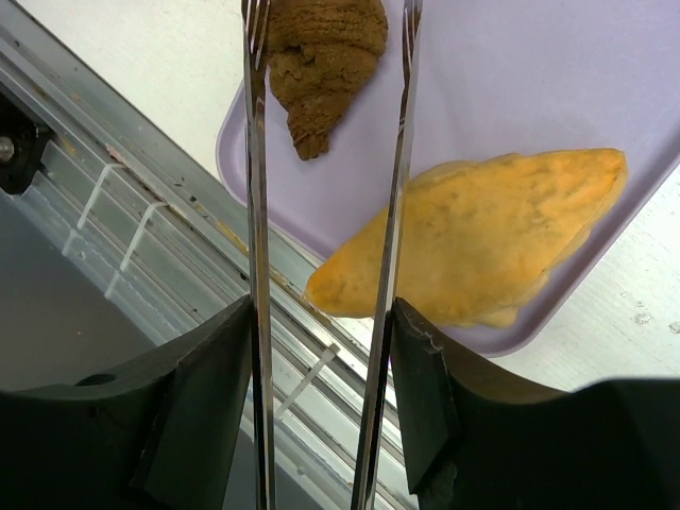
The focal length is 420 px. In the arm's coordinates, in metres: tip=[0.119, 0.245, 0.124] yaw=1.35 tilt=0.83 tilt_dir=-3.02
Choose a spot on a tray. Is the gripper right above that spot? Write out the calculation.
Tray: at (553, 85)
Going straight down, the gripper lands at: (371, 279)
Gap right in the image ~ 0.081 m
Gap up in the image ~ 0.098 m
Image right, in the arm's axes = (cos(yaw), sin(yaw)) = (cos(1.35), sin(1.35)) = (0.219, 0.976)
Image up, in the arm's axes = (-sin(yaw), cos(yaw)) = (-0.976, 0.219)
Move = gap right * image right + gap up * image up = 0.081 * (0.219, 0.976) + 0.098 * (-0.976, 0.219) = (-0.078, 0.101) m
New position = tip + move = (0.119, 0.245) + (-0.078, 0.101) = (0.041, 0.346) m
Length of the move = sqrt((-0.078)**2 + 0.101**2) = 0.128 m
Lined up (within 0.02 m)? 0.128 >= 0.02, so no
